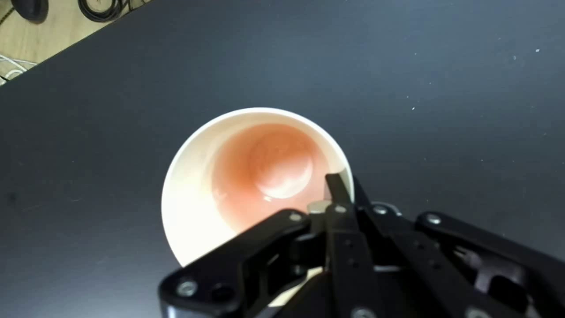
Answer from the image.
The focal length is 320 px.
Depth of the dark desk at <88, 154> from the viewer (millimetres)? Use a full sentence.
The estimated depth of the dark desk at <88, 154> from the camera is 372 mm.
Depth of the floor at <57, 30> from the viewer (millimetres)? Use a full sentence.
The estimated depth of the floor at <57, 30> from the camera is 1134 mm.
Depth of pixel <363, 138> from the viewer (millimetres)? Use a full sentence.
The estimated depth of pixel <363, 138> from the camera is 334 mm.
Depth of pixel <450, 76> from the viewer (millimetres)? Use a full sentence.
The estimated depth of pixel <450, 76> from the camera is 315 mm.
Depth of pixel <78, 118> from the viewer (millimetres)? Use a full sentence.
The estimated depth of pixel <78, 118> from the camera is 368 mm.
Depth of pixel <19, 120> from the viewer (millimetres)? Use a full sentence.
The estimated depth of pixel <19, 120> from the camera is 376 mm.
